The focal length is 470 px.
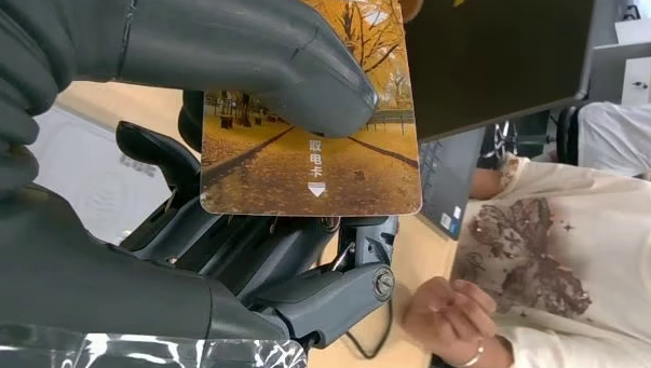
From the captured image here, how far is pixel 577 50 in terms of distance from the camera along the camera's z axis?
26.6 cm

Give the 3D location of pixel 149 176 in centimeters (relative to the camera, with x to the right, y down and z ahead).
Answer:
(-10.3, -0.5, 28.0)

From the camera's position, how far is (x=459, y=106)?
1.140ft

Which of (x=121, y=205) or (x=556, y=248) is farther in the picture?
(x=556, y=248)

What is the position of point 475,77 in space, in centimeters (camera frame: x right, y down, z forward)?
(11.2, -8.0, 33.9)

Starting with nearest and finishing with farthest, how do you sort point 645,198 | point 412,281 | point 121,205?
point 121,205, point 412,281, point 645,198

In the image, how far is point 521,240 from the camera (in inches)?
33.66

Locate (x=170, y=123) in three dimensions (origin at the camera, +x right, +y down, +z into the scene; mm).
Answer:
(-104, -41, 320)

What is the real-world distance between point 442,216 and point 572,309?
0.374 metres

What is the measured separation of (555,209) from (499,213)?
0.102 metres

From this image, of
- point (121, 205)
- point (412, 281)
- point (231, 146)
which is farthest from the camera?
point (412, 281)

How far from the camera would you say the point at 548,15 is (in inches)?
11.58

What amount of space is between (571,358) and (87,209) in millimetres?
715

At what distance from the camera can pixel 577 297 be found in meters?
0.766

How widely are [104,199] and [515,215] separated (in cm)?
79.2

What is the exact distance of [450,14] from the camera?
1.267 feet

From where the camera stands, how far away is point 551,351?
68.9cm

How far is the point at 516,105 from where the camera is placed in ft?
0.982

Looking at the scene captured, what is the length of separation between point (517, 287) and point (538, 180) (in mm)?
233

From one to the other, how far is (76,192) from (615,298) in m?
0.793

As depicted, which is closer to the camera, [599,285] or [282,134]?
[282,134]

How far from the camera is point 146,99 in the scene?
30.9cm
